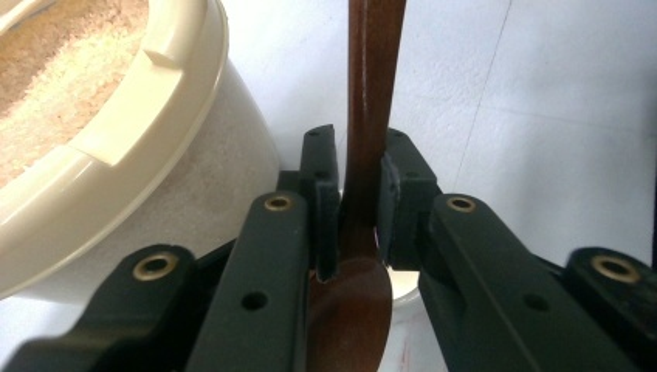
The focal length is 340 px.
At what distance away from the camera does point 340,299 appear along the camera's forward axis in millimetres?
105

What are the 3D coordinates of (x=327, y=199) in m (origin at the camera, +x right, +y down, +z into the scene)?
(0.000, 0.004, 0.086)

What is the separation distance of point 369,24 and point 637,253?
0.685 feet

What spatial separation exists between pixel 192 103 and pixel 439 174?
6.69 inches

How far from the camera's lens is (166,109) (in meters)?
0.117

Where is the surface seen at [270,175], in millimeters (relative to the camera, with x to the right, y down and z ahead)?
(-37, -6, 220)

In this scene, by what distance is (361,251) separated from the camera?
0.341 feet

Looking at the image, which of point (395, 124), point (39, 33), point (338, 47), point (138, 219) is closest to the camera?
point (138, 219)

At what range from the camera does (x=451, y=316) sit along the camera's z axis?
7.1 cm

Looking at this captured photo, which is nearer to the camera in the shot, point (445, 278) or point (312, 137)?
point (445, 278)

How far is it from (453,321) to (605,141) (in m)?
0.223

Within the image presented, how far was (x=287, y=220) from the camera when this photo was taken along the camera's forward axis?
0.076 m

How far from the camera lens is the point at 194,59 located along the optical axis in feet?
0.413

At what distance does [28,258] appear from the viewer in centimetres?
10.8

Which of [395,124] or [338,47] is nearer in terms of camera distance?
[395,124]

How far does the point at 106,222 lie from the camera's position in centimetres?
11.4

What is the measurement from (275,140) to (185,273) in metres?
0.229

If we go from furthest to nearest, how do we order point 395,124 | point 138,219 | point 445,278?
point 395,124 → point 138,219 → point 445,278

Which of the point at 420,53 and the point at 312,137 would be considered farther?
the point at 420,53

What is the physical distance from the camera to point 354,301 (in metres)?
0.106

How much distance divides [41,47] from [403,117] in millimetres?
237

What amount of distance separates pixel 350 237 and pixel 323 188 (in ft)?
0.080

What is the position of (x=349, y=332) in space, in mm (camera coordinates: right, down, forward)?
(7, 49, 110)
